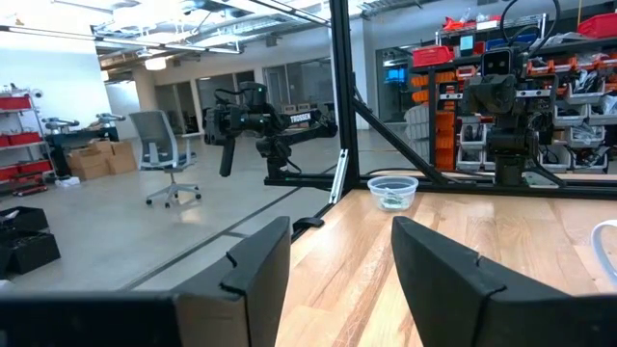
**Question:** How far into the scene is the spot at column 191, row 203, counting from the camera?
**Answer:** The spot at column 191, row 203 lies at roughly 3.58m from the camera.

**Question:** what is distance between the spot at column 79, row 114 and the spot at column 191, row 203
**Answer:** Measured in 3D, the distance from the spot at column 79, row 114 to the spot at column 191, row 203 is 2.93m.

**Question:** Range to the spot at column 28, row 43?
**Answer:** The distance from the camera to the spot at column 28, row 43 is 4.31m.

